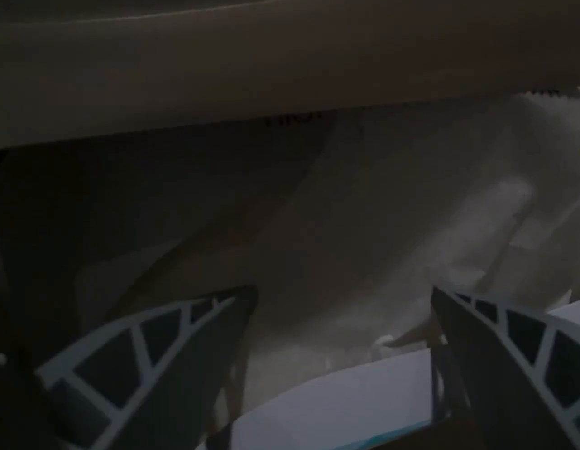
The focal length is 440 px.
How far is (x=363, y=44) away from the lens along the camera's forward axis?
3.25 inches

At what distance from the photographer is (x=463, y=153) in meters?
0.104

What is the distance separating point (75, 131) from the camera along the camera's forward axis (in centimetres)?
7.5

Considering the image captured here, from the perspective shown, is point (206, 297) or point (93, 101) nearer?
point (93, 101)

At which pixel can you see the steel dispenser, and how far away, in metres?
(330, 22), 0.080 metres

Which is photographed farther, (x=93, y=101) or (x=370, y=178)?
(x=370, y=178)

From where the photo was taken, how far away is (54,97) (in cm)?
7.3

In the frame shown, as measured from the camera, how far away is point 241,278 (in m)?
0.112

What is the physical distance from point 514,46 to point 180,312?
0.314ft

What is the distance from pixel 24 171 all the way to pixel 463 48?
93mm

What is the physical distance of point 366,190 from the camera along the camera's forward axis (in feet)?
0.352

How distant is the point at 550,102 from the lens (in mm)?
96

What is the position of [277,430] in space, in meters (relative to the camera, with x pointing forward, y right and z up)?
(0.115, -0.004, -0.053)

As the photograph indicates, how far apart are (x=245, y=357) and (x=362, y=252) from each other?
40 mm

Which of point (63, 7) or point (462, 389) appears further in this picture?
point (462, 389)

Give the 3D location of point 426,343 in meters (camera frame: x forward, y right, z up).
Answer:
(0.121, 0.037, -0.033)

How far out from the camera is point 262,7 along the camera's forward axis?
7.7cm

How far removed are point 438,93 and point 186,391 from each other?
0.264 ft
